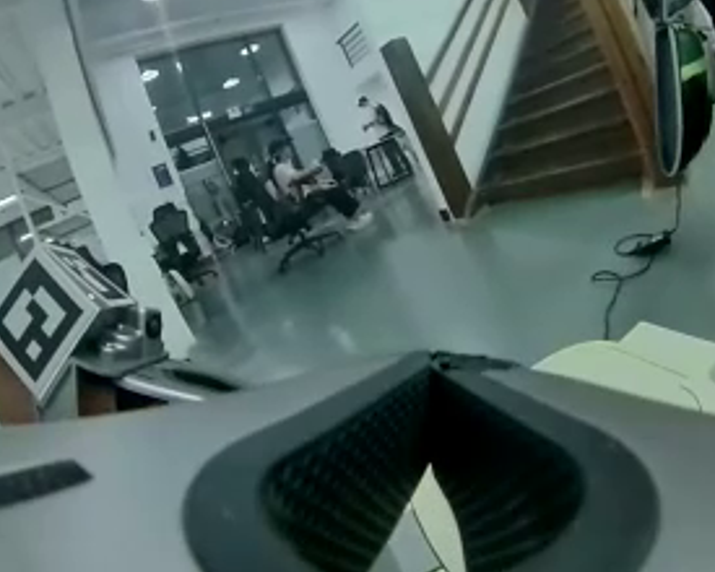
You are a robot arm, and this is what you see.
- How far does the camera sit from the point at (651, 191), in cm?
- It's 147.1cm away.
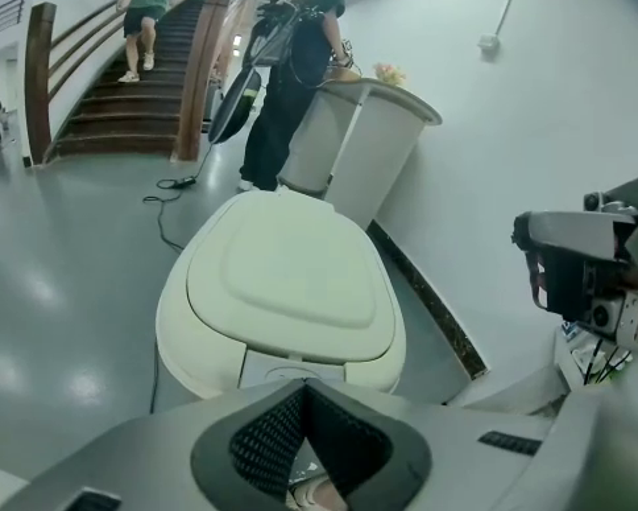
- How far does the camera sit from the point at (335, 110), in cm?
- It's 119.9cm away.
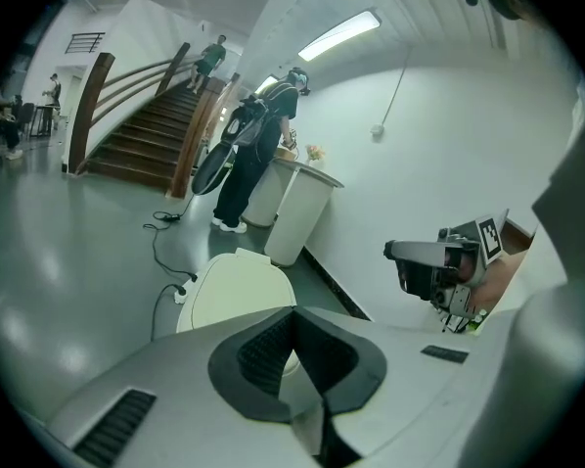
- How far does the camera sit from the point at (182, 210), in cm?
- It's 122.8cm away.
